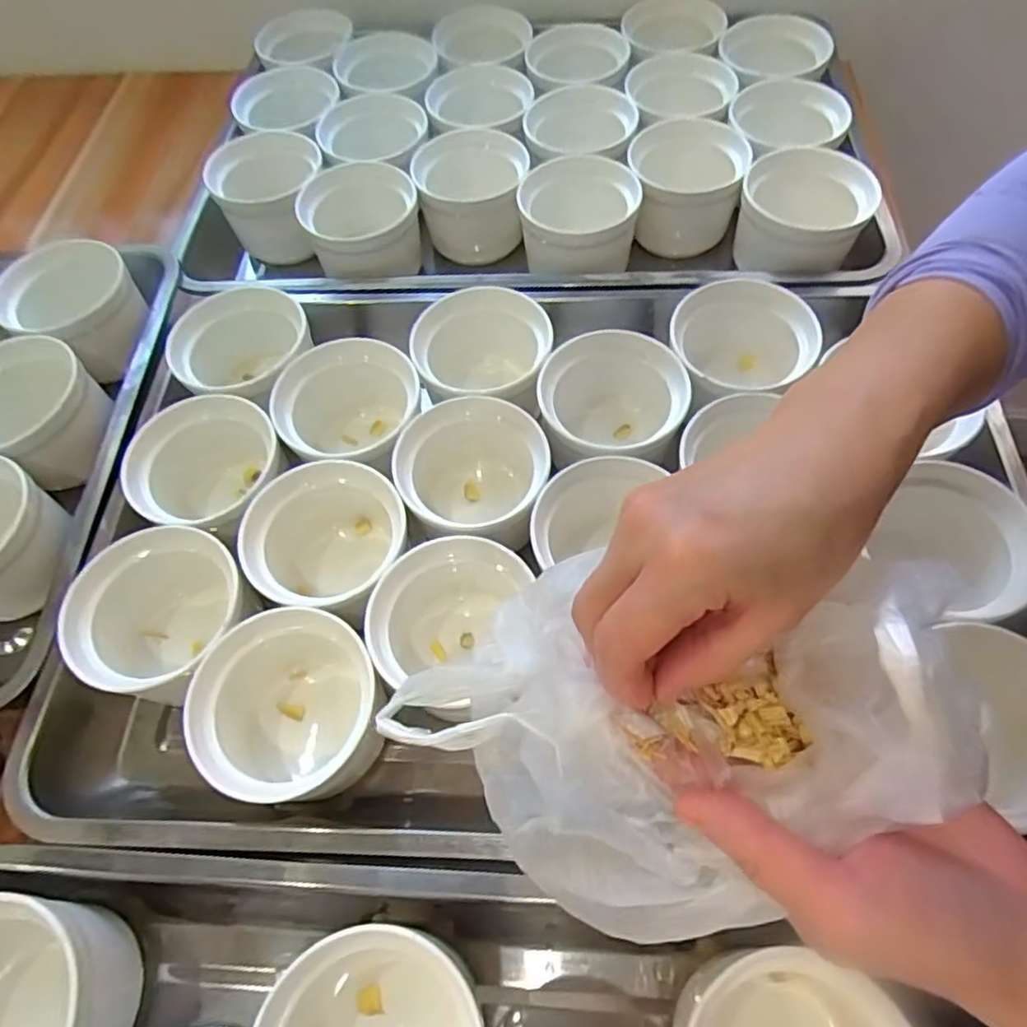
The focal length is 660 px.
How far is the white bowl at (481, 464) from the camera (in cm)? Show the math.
Edges: (391, 471), (550, 471)
Actual size ≈ 10.6 cm
Size in pixels = 550 − 391 = 159 px
Depth = focal length × actual size / size in pixels = 660 × 10.6 / 159 = 44.0 cm
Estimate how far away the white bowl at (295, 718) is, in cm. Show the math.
Edges: (182, 707), (381, 705)
Actual size ≈ 11.3 cm
Size in pixels = √((381 − 182)² + (707 − 705)²) = 199 px
Depth = focal length × actual size / size in pixels = 660 × 11.3 / 199 = 37.5 cm
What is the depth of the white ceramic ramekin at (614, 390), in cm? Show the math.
Edges: (537, 398), (691, 398)
Actual size ≈ 10.8 cm
Size in pixels = 691 − 537 = 154 px
Depth = focal length × actual size / size in pixels = 660 × 10.8 / 154 = 46.3 cm
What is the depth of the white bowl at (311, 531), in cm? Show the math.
Edges: (236, 541), (406, 541)
Actual size ≈ 11.0 cm
Size in pixels = 406 − 236 = 170 px
Depth = focal length × actual size / size in pixels = 660 × 11.0 / 170 = 42.7 cm
